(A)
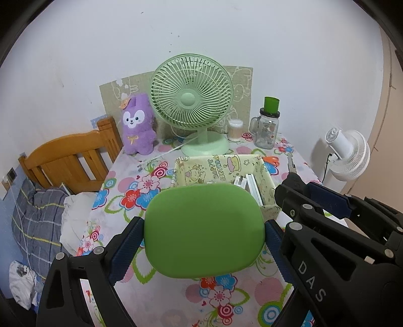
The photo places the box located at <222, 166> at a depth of 36 cm.
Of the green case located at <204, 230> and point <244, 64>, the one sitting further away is point <244, 64>.
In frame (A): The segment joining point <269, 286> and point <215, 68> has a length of 46 cm.
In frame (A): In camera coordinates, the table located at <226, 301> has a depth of 20 cm.
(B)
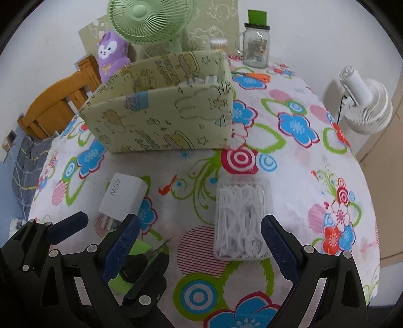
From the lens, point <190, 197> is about 18 cm away.
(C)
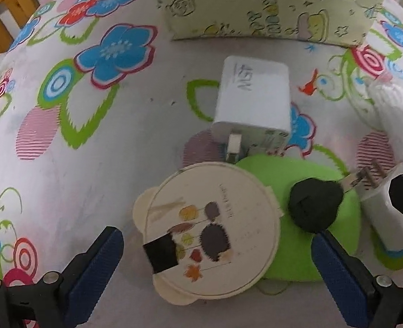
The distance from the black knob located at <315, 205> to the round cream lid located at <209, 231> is 6 cm.
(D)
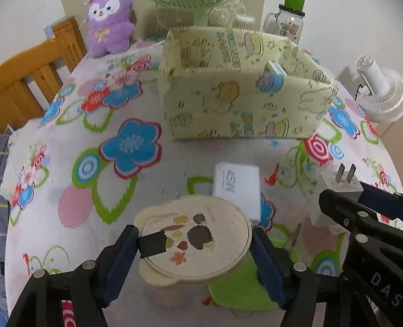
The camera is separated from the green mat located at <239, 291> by 13 cm.
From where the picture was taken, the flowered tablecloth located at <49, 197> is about 18 cm away.
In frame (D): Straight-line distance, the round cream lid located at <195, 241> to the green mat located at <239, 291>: 8 cm.
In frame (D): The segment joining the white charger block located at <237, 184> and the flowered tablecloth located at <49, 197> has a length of 24 cm.
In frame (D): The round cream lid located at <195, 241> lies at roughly 10 cm from the camera.
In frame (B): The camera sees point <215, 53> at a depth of 21 cm.
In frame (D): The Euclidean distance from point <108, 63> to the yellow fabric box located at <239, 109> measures 37 cm.
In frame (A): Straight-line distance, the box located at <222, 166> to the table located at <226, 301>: 29 cm.
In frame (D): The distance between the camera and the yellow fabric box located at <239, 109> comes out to 18 cm.
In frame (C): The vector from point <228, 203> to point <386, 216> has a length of 10 cm.
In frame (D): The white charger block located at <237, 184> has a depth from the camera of 17 cm.
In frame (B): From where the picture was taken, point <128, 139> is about 19 cm away.
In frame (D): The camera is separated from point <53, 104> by 29 cm.
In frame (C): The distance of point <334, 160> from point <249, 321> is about 12 cm.
